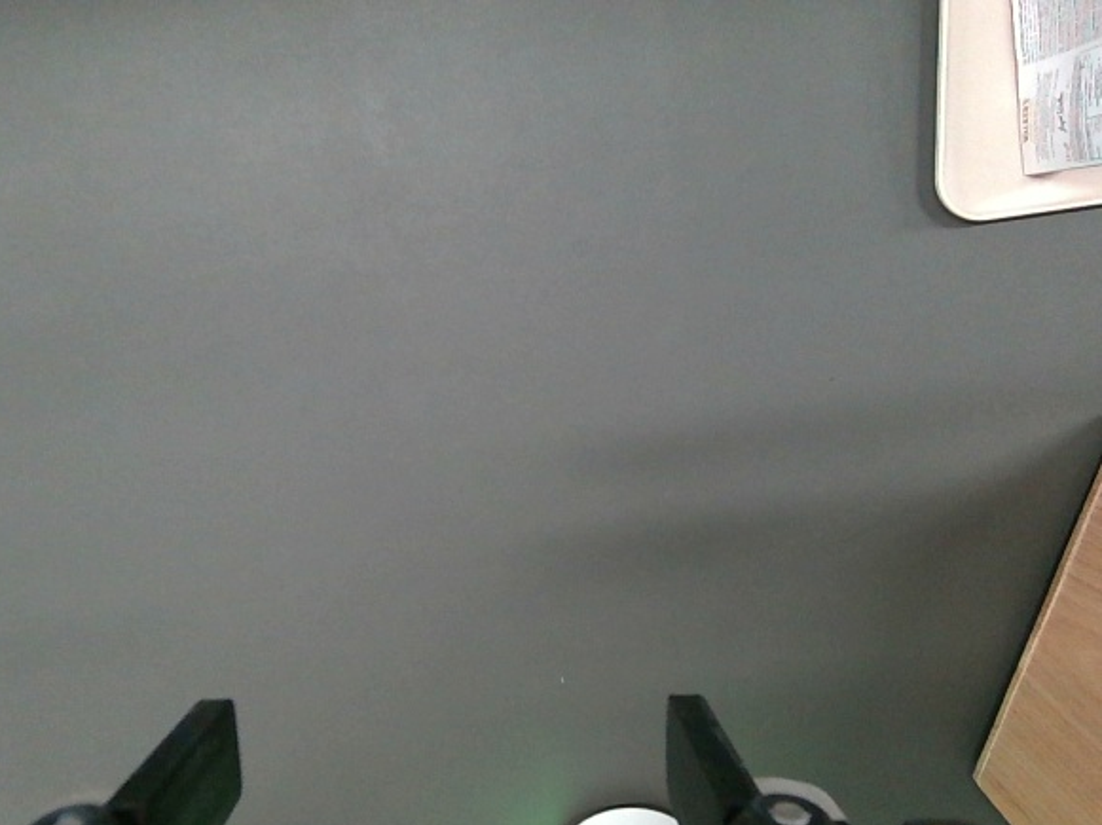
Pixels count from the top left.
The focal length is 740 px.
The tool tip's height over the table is 44.9cm.
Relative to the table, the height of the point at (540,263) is 0.0cm.
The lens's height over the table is 58.9cm.
